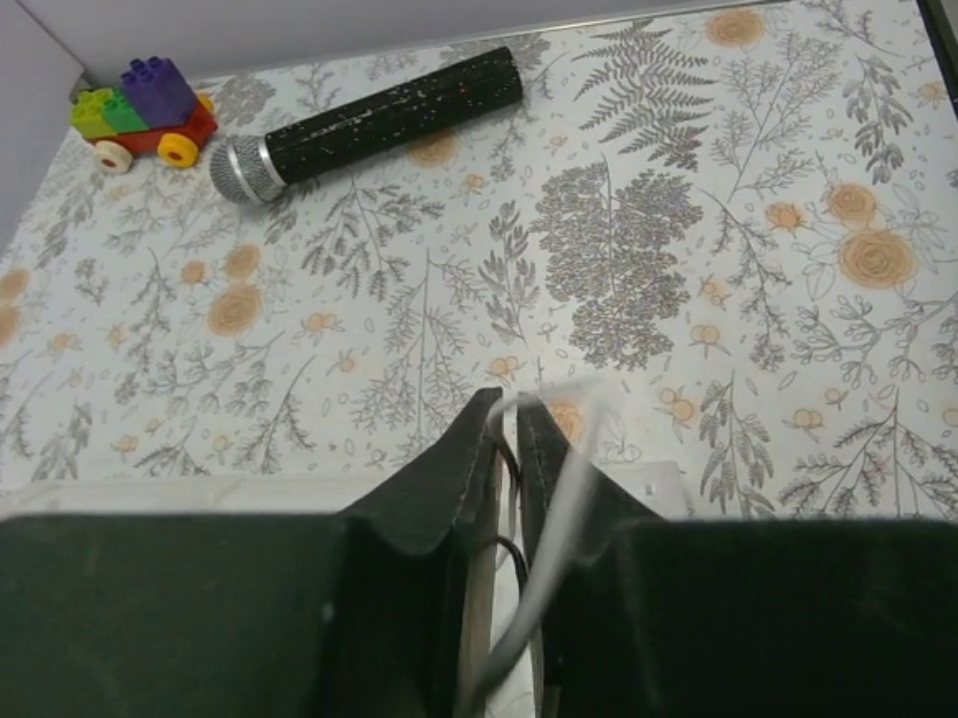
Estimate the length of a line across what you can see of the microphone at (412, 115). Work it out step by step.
Real size: about 22.7 cm
Edge pixels: (214, 181), (520, 80)
Size in pixels = sqrt((520 - 214)^2 + (181 - 80)^2) = 322 px
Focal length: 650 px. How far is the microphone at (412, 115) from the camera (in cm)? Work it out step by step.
Depth = focal length * real size / size in pixels = 650 * 22.7 / 322 = 45.8 cm
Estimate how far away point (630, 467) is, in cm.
32.8
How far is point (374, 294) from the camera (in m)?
0.423
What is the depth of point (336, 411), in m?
0.388
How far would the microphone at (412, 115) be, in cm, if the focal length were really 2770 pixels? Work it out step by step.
Depth = focal length * real size / size in pixels = 2770 * 22.7 / 322 = 195.3 cm
